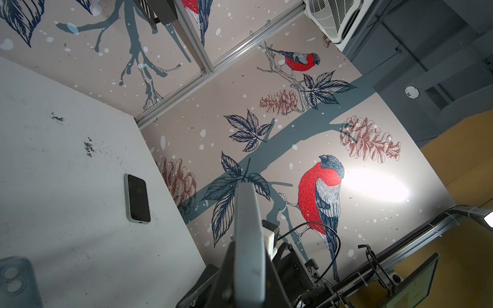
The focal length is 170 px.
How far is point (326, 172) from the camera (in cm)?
70.5
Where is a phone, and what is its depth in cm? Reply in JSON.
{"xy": [136, 189], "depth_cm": 53.7}
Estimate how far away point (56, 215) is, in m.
0.327
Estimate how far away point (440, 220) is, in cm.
64.0
